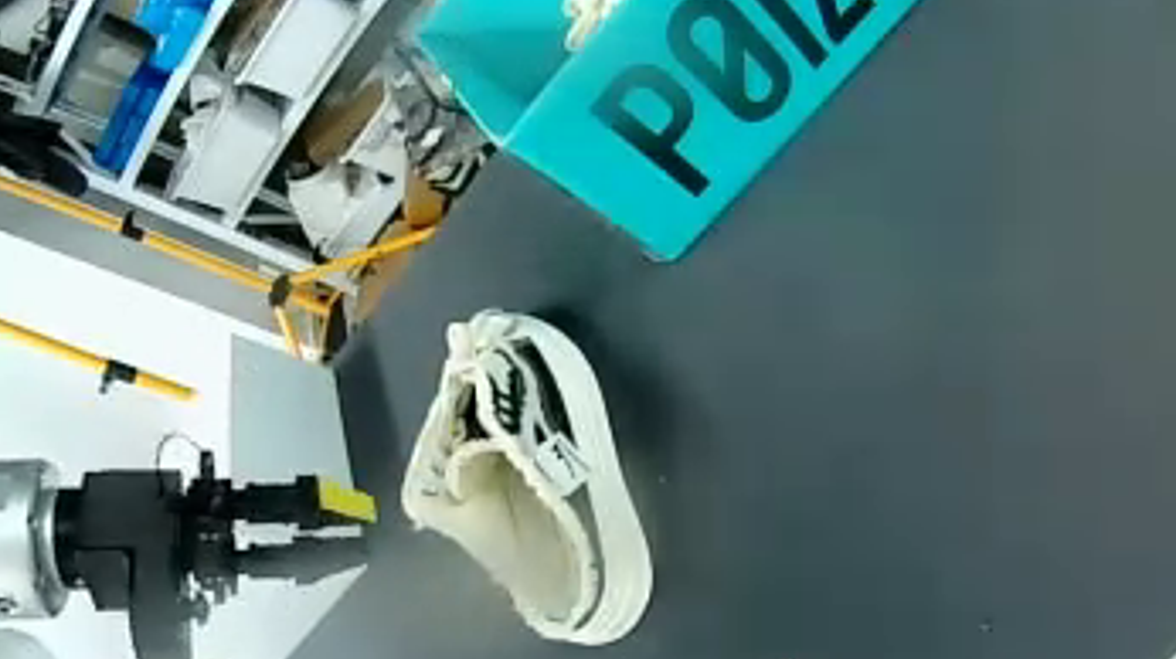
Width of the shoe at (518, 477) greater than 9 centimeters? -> yes
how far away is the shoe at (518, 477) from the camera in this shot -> Around 0.421 meters.
